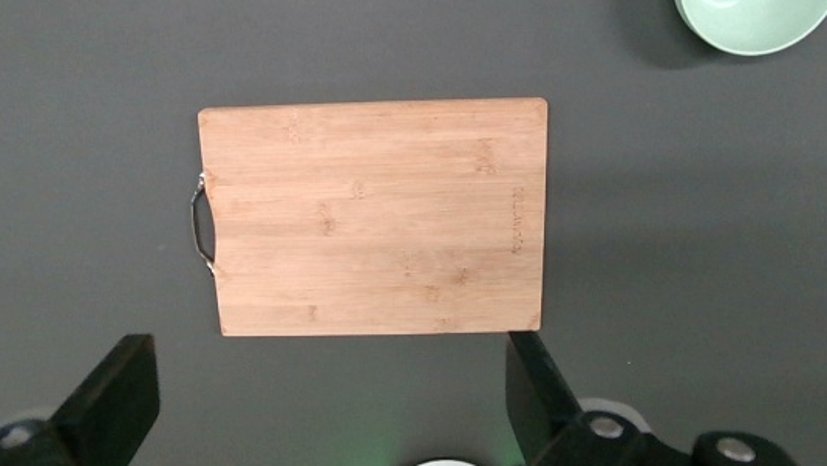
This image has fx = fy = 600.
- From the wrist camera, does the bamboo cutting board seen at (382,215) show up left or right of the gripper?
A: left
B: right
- B
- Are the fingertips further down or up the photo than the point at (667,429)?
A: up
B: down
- A
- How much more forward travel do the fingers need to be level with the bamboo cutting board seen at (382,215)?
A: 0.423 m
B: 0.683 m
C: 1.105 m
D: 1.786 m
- A
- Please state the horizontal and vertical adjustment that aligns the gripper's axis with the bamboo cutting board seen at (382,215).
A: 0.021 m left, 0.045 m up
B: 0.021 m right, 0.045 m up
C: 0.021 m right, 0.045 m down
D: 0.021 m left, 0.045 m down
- C
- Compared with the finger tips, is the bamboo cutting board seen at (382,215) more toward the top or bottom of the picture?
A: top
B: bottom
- A
